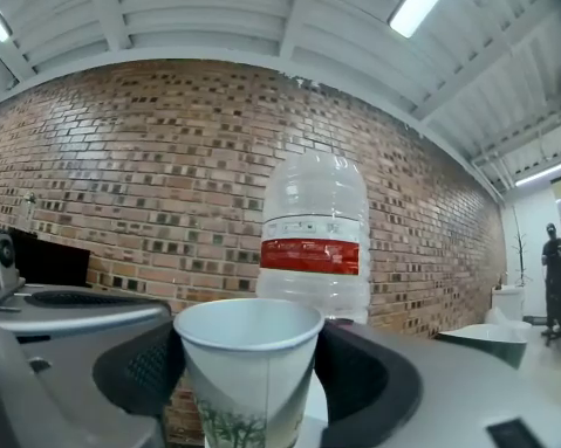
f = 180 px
What's the z-distance of the spot at pixel (411,236) from the camera? -> The camera is 1085 millimeters from the spot at pixel (411,236).
How far into the scene is the spot at pixel (216,392), counting from the camera? -> 54 millimeters, roughly.
quick check: the spot at pixel (233,98) or the spot at pixel (166,186) closer to cam? -> It looks like the spot at pixel (166,186) is nearer.
What's the camera depth reading for the spot at pixel (261,82)? -> Roughly 1005 millimeters.
